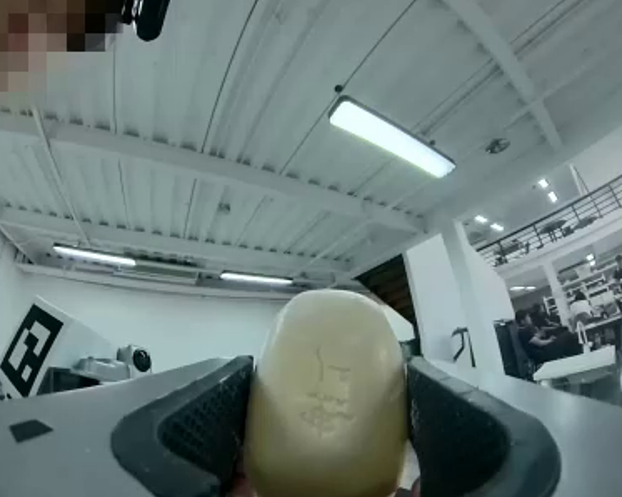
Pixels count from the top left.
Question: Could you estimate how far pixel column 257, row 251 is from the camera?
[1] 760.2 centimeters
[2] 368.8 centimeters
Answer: 2

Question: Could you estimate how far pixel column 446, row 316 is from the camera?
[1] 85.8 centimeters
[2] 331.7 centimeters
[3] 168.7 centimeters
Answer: 2

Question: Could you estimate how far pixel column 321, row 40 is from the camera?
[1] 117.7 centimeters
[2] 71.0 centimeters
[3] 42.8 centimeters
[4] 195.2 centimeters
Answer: 1

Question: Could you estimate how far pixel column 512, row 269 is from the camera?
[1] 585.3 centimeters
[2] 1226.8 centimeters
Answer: 1

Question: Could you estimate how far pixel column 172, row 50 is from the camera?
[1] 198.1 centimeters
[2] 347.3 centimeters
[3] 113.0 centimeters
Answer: 3

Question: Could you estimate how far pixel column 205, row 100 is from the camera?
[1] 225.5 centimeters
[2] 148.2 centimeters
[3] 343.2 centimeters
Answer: 2

